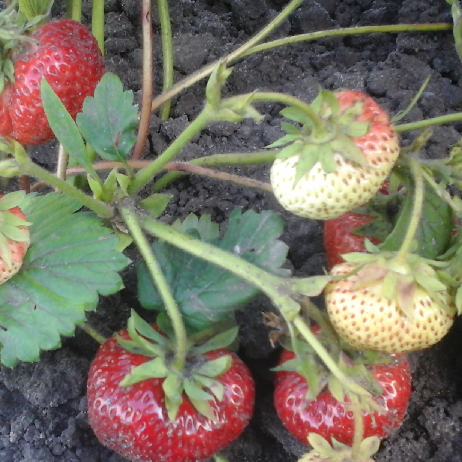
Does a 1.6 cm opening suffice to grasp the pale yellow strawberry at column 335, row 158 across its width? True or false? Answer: False.
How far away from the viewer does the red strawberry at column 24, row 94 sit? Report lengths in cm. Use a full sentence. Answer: In camera coordinates, the red strawberry at column 24, row 94 has a depth of 21.8 cm.
